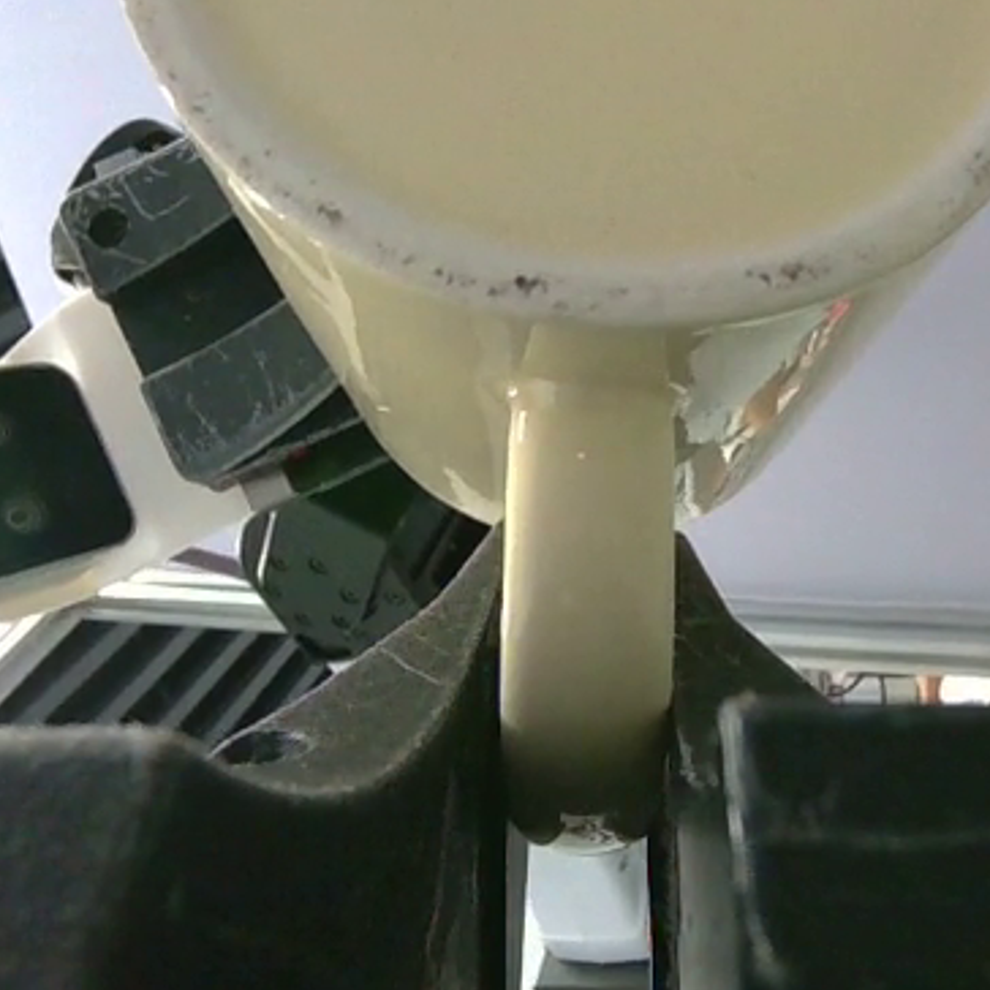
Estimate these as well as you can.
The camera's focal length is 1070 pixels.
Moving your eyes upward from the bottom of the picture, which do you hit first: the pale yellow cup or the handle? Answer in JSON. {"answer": "the handle"}
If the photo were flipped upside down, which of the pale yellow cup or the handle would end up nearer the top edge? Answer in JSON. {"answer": "the handle"}
